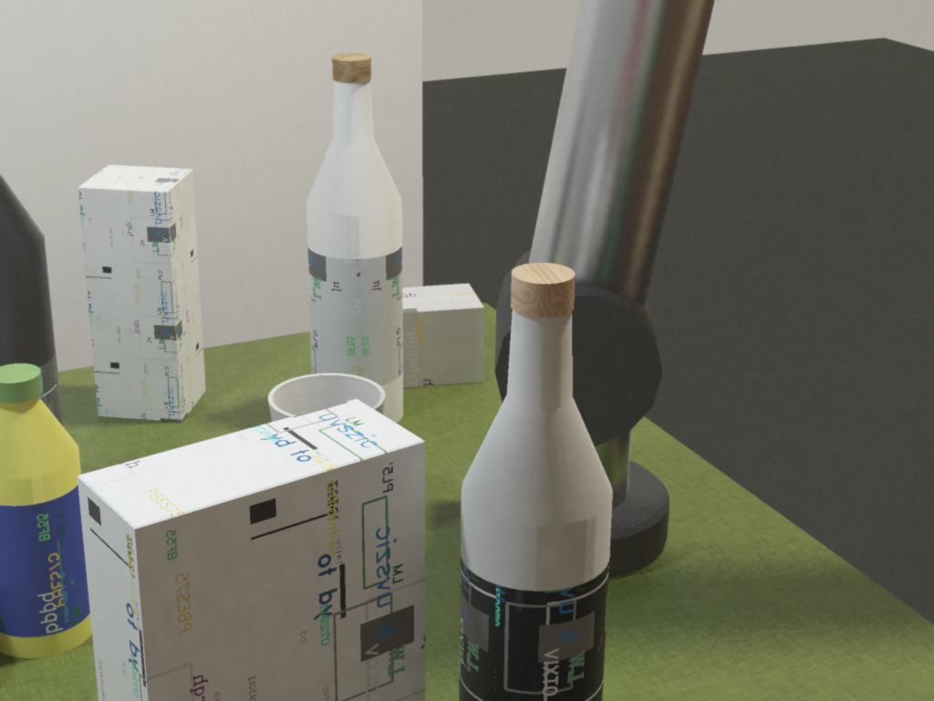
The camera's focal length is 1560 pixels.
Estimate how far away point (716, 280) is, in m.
3.957
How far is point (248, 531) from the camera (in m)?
0.728
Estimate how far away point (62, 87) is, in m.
1.486
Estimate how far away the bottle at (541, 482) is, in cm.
76.9
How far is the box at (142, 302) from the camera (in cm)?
128.3
